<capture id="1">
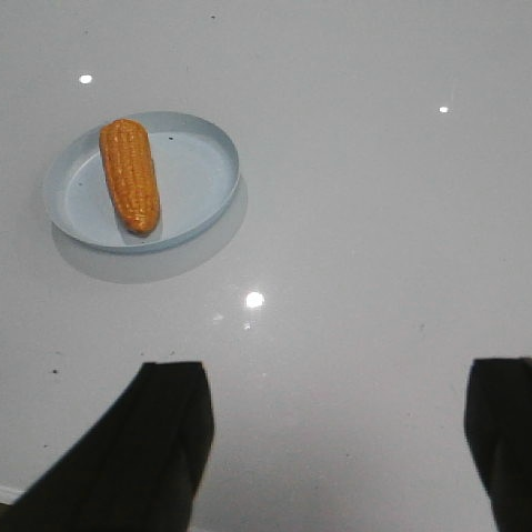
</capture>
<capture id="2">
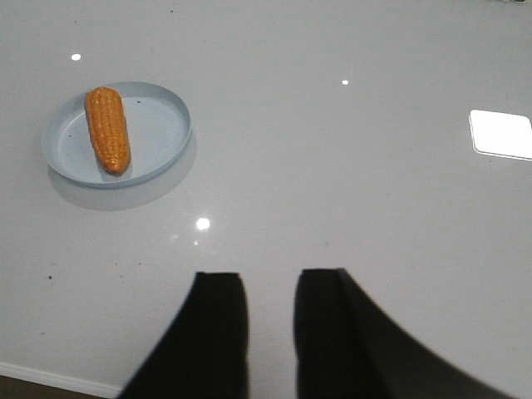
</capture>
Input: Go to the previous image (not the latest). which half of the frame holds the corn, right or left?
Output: left
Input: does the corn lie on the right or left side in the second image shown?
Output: left
